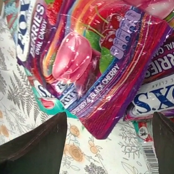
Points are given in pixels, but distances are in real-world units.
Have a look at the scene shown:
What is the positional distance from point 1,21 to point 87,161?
0.822 ft

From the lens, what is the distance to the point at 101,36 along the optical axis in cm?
17.6

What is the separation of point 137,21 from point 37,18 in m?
0.097

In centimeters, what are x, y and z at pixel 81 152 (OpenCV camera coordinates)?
(-0.7, 9.5, 32.5)

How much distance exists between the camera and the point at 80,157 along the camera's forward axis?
332mm

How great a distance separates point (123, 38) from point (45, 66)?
0.283 ft

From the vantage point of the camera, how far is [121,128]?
0.848ft

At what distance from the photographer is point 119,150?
272 mm

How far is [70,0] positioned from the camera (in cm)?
18.3

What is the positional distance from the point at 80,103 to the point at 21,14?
0.110 metres

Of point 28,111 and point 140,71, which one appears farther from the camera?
point 28,111

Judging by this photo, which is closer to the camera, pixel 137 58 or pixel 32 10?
pixel 137 58

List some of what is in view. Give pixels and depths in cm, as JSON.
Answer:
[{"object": "top magenta bag", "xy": [94, 46], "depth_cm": 18.3}]

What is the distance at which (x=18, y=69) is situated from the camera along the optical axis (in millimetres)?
371

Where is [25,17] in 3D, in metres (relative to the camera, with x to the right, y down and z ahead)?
(-0.059, -0.068, 0.226)

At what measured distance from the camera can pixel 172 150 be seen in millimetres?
96

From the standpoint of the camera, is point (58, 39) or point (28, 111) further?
point (28, 111)

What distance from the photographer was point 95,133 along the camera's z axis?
0.216 metres
